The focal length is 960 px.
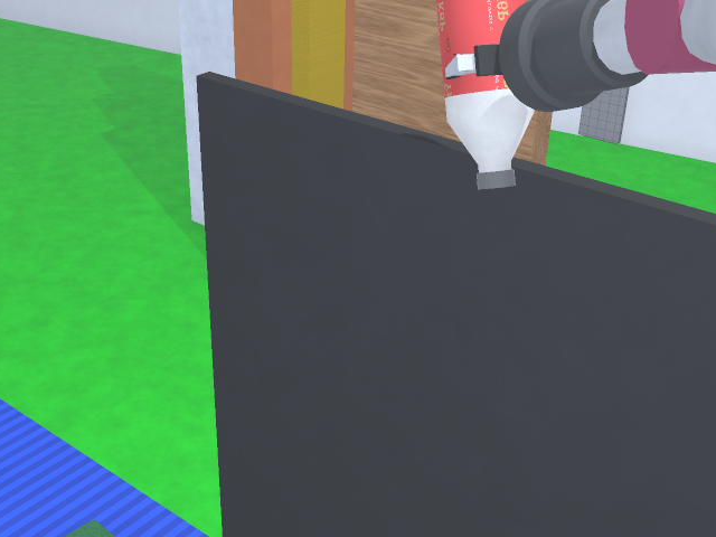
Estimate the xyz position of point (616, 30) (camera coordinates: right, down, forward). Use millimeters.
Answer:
(156, -143, 586)

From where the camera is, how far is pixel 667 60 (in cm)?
53.3

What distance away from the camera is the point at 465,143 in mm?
763

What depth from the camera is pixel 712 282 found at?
757 mm

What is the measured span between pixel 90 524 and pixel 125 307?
176.2 centimetres

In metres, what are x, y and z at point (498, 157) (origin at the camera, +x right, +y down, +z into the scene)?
(0.110, -0.087, 0.756)

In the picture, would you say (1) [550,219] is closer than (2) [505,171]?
No

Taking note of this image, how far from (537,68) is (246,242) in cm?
50.6

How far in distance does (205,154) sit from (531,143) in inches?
36.03

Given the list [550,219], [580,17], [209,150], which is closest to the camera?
[580,17]

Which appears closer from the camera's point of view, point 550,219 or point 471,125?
point 471,125

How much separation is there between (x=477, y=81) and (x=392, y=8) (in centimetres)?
123.8

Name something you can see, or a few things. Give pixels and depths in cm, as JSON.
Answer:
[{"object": "bottle", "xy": [481, 97], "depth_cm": 73.4}]

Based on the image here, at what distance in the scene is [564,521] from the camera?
0.944m

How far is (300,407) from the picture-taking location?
113.6 cm

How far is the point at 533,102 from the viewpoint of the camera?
2.216ft

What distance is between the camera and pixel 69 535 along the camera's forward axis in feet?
2.125

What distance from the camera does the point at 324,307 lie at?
3.424 feet
